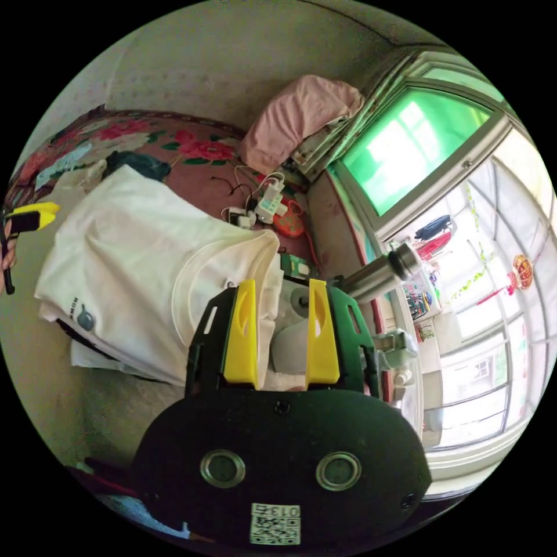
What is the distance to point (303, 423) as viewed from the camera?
40 millimetres

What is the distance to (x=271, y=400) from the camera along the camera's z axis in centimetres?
4.7

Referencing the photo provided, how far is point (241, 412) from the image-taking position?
4.3cm

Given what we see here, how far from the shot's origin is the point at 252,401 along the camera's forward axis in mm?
46

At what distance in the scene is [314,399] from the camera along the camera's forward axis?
0.05 m

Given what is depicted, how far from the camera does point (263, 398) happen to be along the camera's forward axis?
0.05 meters

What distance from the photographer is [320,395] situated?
0.05 meters

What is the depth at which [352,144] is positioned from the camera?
788 mm

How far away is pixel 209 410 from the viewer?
4.2cm
